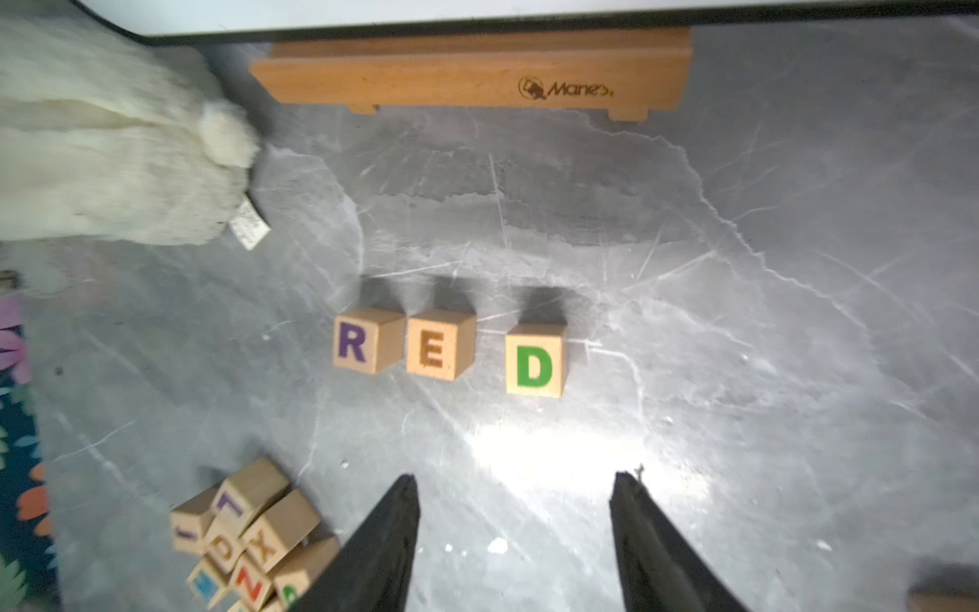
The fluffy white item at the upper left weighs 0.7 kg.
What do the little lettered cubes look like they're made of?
They appear to be made of light-coloured wood.
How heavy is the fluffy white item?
It weighs 0.7 kg.
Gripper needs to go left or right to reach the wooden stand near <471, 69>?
That's left.
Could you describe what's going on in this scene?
Looking down on a grey, marble-patterned surface, a few lettered blocks are lined up in the middle while more sit in a loose pile at the lower left. A fluffy white item lies at the upper left, and a wooden piece with a logo runs along the top beneath a white, dark-edged object. Two dark gripper fingers reach in from the bottom.
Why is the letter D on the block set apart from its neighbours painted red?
The D on that block is actually green, not red.
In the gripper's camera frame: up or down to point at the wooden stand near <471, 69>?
Up, in the camera frame.
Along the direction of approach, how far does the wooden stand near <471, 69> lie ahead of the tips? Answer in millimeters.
101 millimeters along the approach axis.
